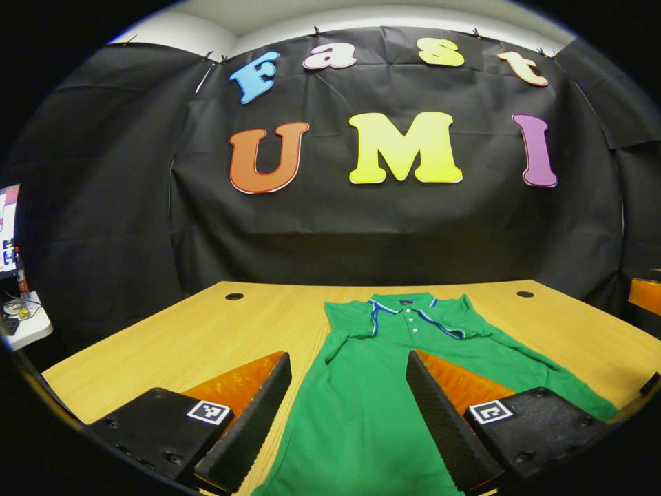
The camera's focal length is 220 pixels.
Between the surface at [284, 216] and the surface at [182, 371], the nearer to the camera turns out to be the surface at [182, 371].
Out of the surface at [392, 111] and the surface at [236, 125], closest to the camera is the surface at [392, 111].
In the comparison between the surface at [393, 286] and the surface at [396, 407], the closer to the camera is the surface at [396, 407].
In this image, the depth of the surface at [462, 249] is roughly 586 mm.
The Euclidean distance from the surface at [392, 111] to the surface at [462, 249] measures 560 mm.
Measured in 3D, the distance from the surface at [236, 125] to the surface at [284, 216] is 480 mm.
